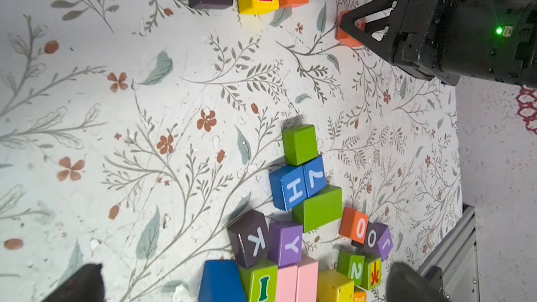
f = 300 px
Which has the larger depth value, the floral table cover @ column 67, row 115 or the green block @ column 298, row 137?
the green block
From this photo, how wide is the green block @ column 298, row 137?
~3.3 cm
